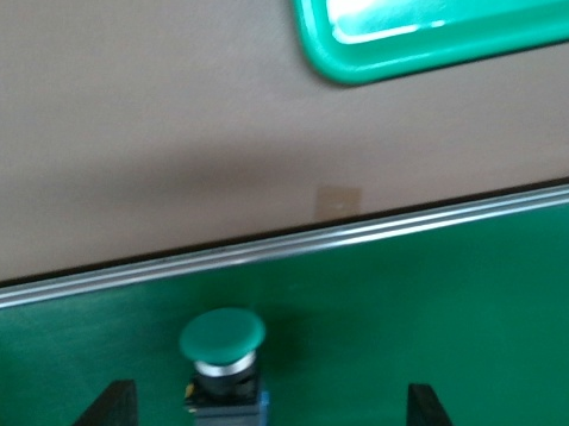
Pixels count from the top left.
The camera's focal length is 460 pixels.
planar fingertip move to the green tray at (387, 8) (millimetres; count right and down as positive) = [+58, -173]
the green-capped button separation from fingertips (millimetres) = 68
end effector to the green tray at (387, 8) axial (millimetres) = 119
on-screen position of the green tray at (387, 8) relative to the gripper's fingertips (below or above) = above
